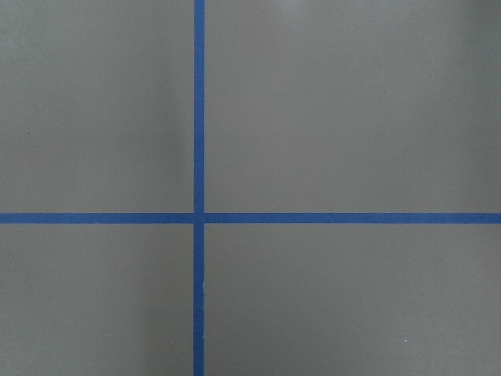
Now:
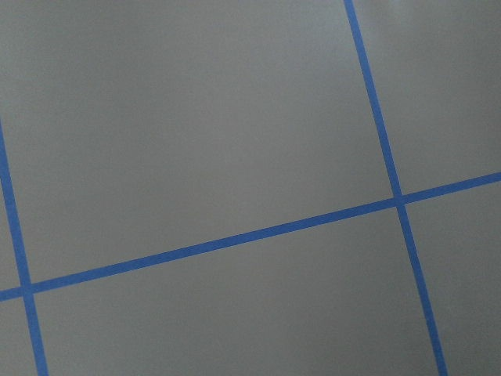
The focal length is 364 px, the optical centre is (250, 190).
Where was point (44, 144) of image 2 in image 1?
out of view
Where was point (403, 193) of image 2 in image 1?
[205, 211]
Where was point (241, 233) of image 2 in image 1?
[13, 212]
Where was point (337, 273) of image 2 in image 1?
[107, 282]
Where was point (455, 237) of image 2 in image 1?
[257, 276]
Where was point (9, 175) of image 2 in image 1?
out of view
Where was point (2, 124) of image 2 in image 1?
out of view
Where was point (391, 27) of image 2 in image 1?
[245, 11]
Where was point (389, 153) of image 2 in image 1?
[203, 160]
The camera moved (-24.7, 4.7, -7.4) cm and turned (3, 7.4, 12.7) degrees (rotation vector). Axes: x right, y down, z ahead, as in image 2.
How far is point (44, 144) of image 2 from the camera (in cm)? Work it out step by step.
Match in image 1: out of view, so can't triangulate
Depth by eye: about 37.4 cm
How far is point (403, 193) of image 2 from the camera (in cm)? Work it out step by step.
Match in image 1: (205, 211)
Lens distortion: small
Without the rotation = (205, 211) rotated by (-3, -7.4, -12.7) degrees = (164, 246)
Shift in x = 164 - 403 = -239 px
Pixels from centre = 164 - 250 = -86 px
Depth = (focal length * move right - pixels from centre * move ahead) / shift = (364 * (-24.7) - (-86) * (-7.4)) / (-239) = (-8990.8 - 636.4) / (-239) = -9627.2 / (-239) = 40.3 cm
